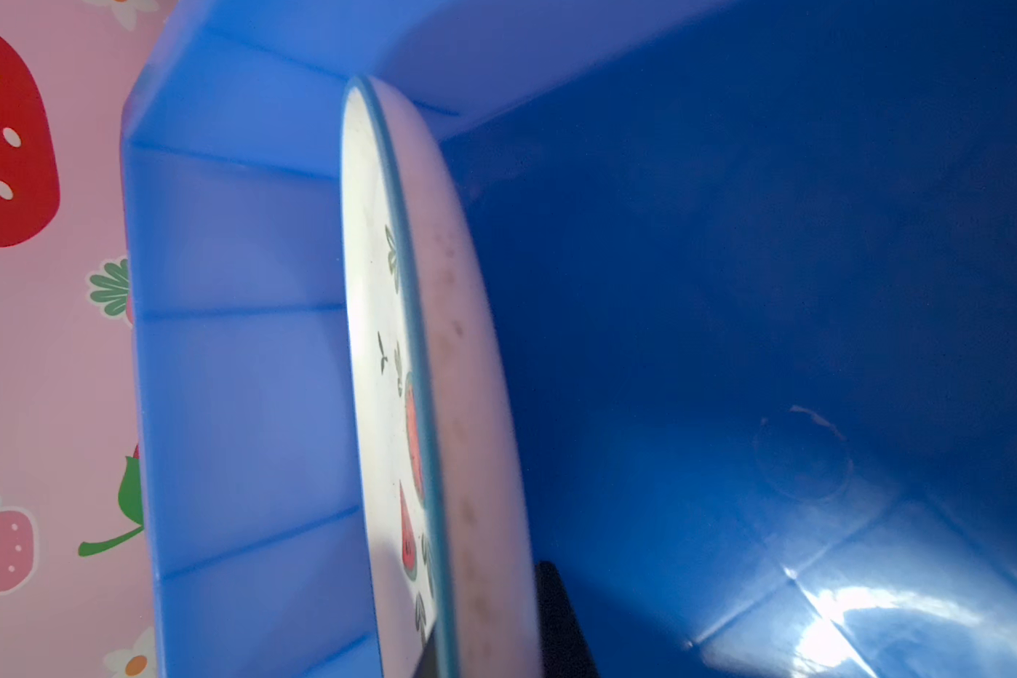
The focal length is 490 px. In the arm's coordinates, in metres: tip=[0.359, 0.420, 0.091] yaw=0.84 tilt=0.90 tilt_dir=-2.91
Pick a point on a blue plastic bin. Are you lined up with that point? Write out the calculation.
Blue plastic bin: pixel (823, 132)
Spot straight below the gripper: (665, 501)
Error right in the image ≈ 0.041 m
Error up in the image ≈ 0.088 m
Image right, in the arm's axes = (cos(yaw), sin(yaw)) = (cos(0.84), sin(0.84)) = (0.667, 0.745)
Image up, in the arm's axes = (-sin(yaw), cos(yaw)) = (-0.745, 0.667)
Move = error right × image right + error up × image up = 0.041 × (0.667, 0.745) + 0.088 × (-0.745, 0.667) = (-0.038, 0.089) m
New position = tip + move = (0.359, 0.420) + (-0.038, 0.089) = (0.321, 0.509) m
Distance to move = √((-0.038)² + 0.089²) = 0.097 m
Lined up (within 0.02 m)? 0.097 ≥ 0.02, so no
